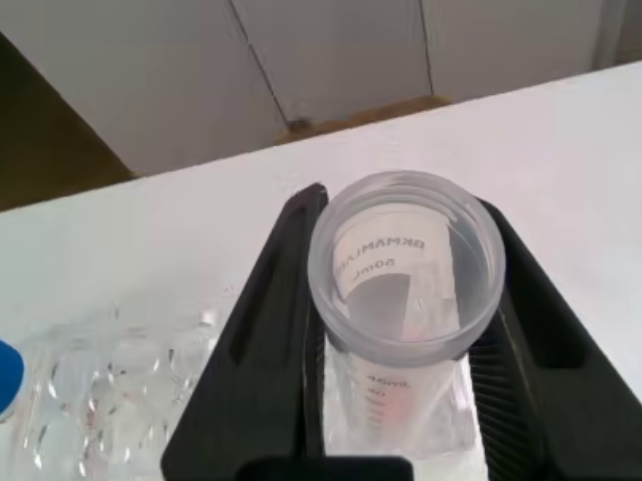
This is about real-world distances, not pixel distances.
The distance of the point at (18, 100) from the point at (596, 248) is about 2.1 m.
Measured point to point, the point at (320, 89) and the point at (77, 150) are 0.9 m apart.
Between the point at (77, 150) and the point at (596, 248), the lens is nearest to the point at (596, 248).
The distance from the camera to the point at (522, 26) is 1.0 m.
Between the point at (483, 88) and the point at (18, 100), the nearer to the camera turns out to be the point at (483, 88).
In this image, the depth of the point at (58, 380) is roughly 0.3 m.
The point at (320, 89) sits 1.3 m from the camera.
